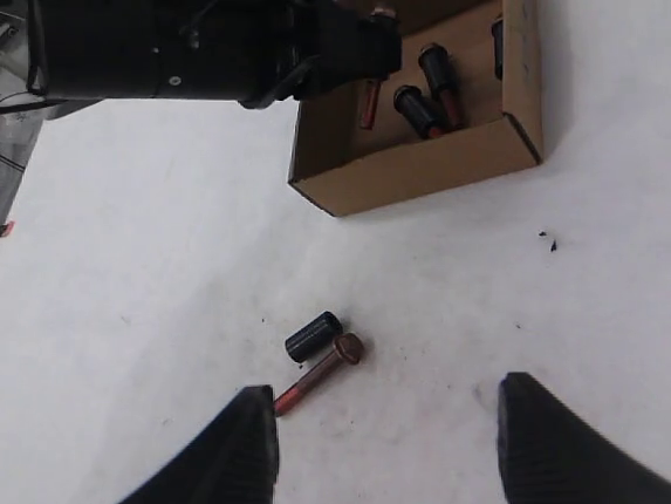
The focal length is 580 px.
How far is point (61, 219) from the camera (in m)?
0.619
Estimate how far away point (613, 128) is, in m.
0.303
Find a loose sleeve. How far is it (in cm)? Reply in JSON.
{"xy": [312, 335], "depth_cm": 34.3}
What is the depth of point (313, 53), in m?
0.279
